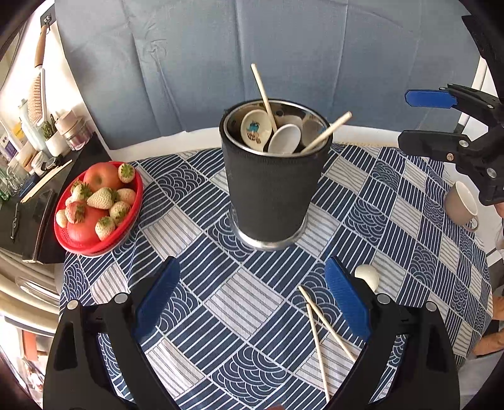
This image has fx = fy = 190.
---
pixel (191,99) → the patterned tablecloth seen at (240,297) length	375mm
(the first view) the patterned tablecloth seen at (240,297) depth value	228mm
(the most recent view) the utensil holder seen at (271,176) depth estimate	154mm
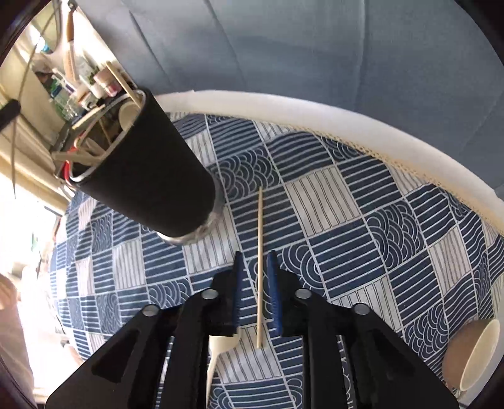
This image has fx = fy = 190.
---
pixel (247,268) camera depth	212mm
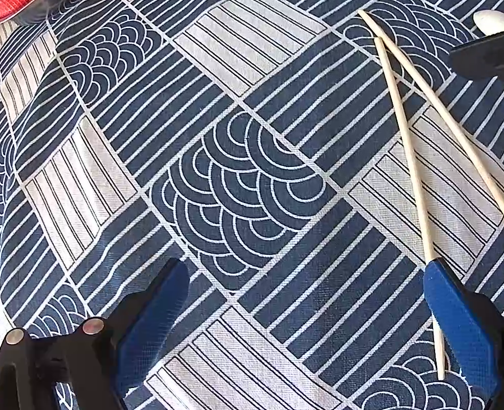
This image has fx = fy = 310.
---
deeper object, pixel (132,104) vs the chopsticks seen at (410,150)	Pixel (132,104)
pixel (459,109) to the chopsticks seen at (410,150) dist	46mm
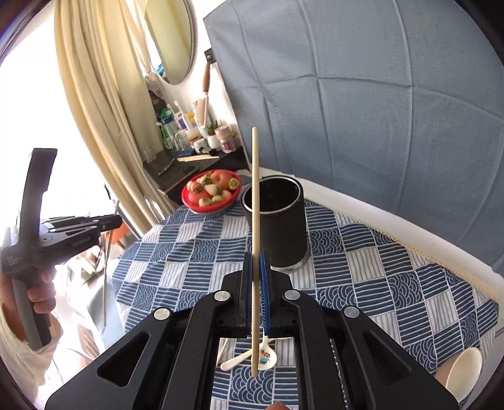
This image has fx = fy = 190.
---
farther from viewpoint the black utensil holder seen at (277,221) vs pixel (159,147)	Pixel (159,147)
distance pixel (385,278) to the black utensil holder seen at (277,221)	251mm
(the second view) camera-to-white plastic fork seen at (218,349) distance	175mm
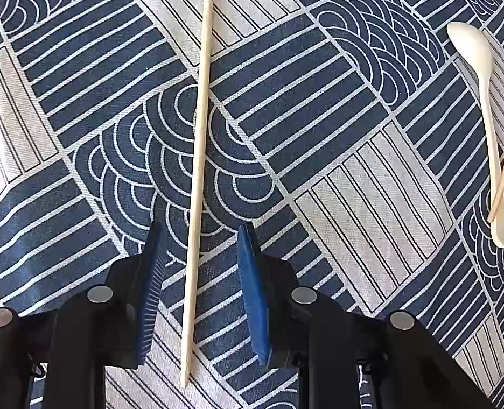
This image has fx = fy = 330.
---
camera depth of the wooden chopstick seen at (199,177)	144mm
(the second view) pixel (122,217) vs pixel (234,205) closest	Pixel (234,205)
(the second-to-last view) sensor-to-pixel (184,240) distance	526mm
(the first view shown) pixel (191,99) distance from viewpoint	350mm
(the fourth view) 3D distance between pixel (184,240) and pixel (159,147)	844mm
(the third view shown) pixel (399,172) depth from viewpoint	142mm
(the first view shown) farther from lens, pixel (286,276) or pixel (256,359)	Pixel (286,276)
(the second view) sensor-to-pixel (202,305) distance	71mm
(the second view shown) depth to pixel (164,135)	135mm
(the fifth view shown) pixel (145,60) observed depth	141mm
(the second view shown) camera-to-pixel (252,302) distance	195mm
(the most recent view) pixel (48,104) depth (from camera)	132mm
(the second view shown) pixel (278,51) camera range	208mm
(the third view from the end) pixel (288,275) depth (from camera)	143mm
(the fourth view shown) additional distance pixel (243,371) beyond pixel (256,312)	129mm
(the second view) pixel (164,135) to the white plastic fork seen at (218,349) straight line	224mm
